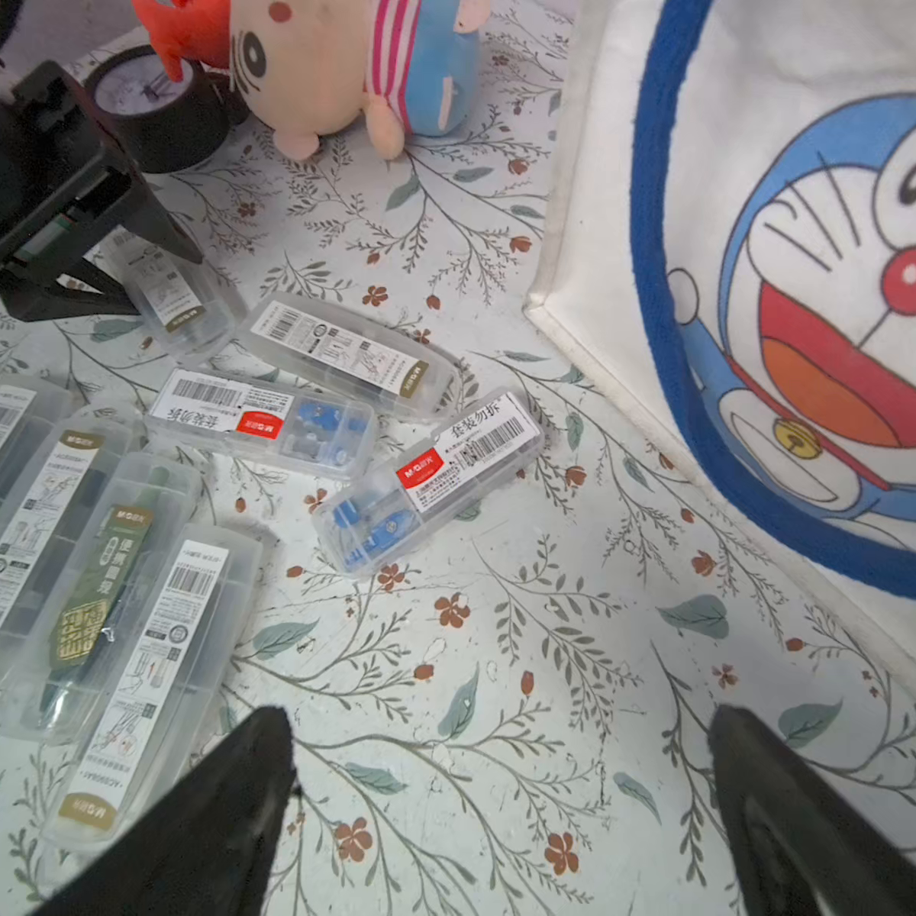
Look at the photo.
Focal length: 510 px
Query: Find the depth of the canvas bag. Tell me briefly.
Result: Roughly 14.5 cm.
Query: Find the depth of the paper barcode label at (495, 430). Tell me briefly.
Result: Roughly 28.3 cm.
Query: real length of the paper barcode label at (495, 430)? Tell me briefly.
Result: 7.7 cm, roughly.
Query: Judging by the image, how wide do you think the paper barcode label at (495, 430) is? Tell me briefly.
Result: 3.0 cm or so.
